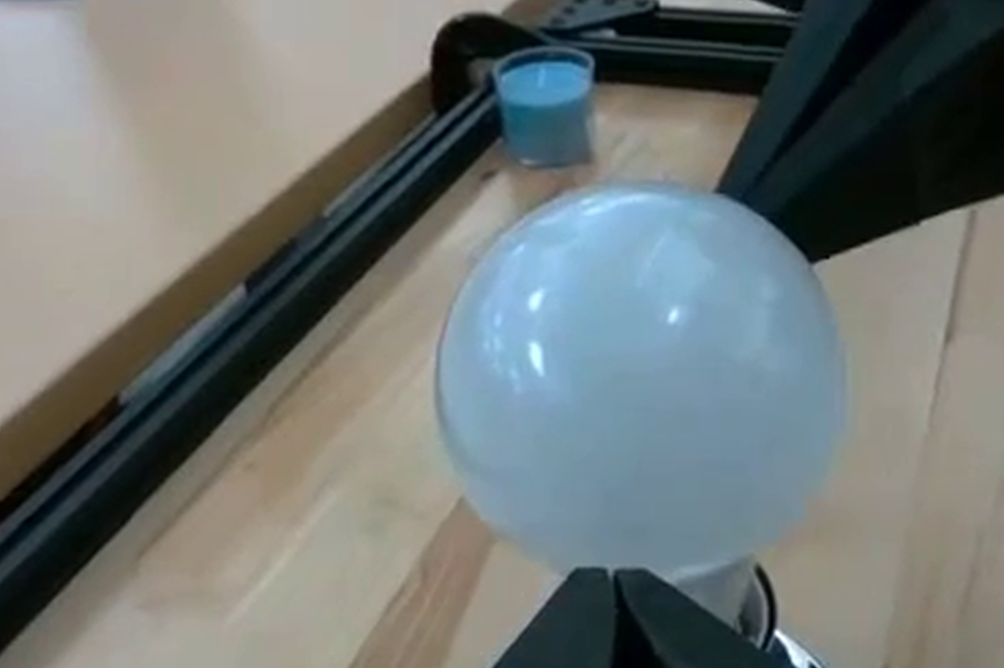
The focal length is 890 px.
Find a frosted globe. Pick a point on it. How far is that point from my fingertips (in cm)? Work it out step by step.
Where the fingertips would meet: at (613, 606), depth ≈ 11.0 cm
Frosted globe: at (642, 361), depth ≈ 11.1 cm
Ahead = object depth − fingertip depth = 11.1 − 11.0 = 0.1 cm
Right of the fingertips ≈ 0.4 cm
Down from the fingertips ≈ -3.1 cm
Straight-line distance = √(ahead² + right² + down²) = √(0.1² + 0.4² + (-3.1)²) = 3.1 cm
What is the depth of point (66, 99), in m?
0.57
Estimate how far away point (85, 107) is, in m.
0.55
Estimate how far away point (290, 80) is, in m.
0.55
